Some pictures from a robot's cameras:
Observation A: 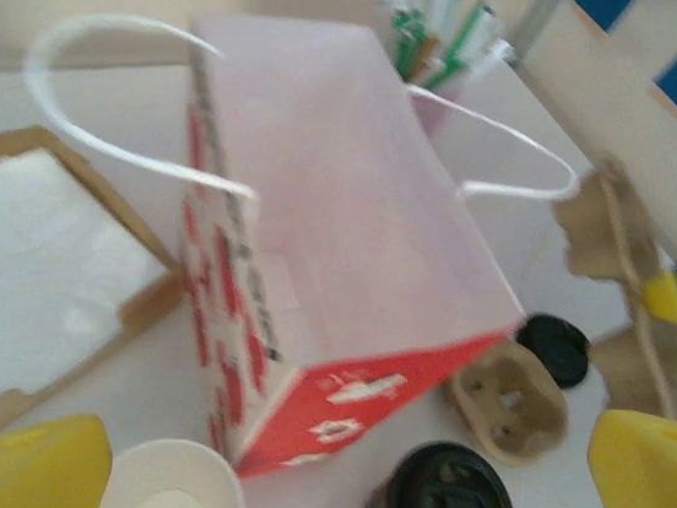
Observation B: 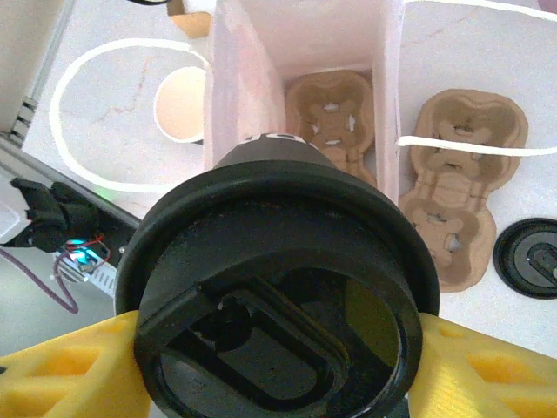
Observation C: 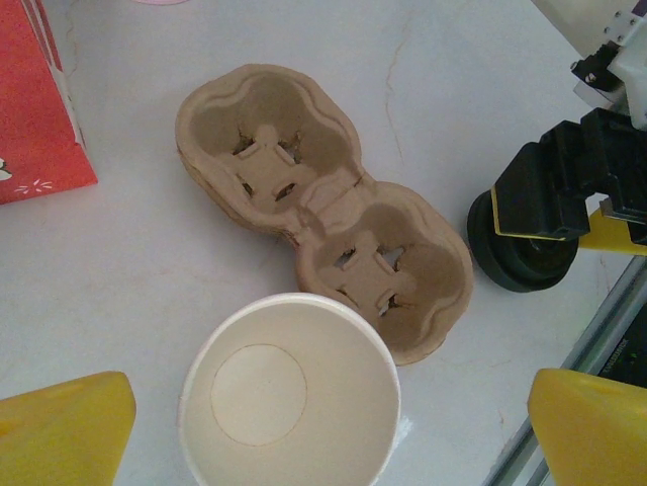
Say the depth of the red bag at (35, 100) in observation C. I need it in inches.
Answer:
Approx. 7.0 inches
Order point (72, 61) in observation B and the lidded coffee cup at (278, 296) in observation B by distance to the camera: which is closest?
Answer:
The lidded coffee cup at (278, 296) in observation B
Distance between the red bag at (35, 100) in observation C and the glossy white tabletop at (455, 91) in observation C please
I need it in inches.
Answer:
Approx. 13.8 inches
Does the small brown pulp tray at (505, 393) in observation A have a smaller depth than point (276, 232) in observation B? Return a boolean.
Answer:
False
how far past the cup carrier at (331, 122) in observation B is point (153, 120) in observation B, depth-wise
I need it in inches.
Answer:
Approx. 4.5 inches
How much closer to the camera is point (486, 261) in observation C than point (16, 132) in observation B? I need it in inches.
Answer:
13.6 inches
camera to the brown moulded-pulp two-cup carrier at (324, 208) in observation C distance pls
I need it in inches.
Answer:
Approx. 9.6 inches
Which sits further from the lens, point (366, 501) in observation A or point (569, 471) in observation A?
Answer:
Point (569, 471) in observation A
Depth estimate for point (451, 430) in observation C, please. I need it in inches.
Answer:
Approx. 11.1 inches
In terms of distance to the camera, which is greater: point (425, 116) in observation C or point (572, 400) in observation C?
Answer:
Point (425, 116) in observation C
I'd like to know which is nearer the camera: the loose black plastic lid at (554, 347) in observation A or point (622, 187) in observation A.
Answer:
Point (622, 187) in observation A
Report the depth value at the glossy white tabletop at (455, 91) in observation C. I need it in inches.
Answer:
Approx. 15.5 inches
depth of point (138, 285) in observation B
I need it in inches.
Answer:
Approx. 3.6 inches
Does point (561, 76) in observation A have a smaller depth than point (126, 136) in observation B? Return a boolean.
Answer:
False
